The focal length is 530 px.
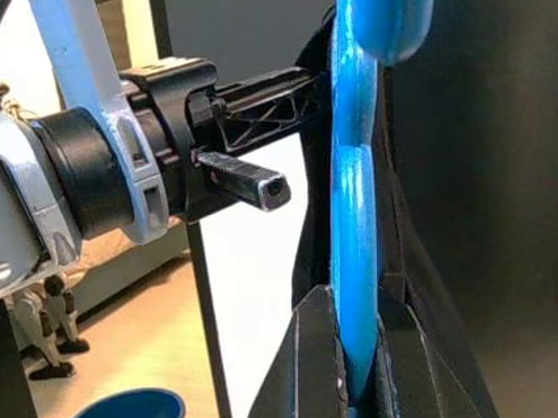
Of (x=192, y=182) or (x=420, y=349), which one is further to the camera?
(x=192, y=182)

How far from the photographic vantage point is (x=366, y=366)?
7.8 centimetres

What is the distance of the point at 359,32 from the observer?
0.072 meters

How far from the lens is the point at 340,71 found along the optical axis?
8.6 cm

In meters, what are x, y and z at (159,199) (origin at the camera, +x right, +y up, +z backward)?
(-0.045, 0.004, -0.201)

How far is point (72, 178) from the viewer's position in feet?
0.620

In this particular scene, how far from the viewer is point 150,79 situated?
8.08 inches

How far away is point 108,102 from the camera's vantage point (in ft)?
0.675

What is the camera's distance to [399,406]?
69 mm

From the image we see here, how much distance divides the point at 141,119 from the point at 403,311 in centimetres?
14.6

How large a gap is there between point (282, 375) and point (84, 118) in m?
0.159

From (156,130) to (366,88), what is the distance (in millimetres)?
132

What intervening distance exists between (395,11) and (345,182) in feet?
0.087

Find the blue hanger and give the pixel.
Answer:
[356,250]

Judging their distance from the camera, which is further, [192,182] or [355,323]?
[192,182]

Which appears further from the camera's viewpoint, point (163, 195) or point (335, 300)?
point (163, 195)

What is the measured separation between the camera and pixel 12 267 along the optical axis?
184 mm

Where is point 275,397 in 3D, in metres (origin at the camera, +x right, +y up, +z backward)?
(-0.001, -0.026, -0.072)
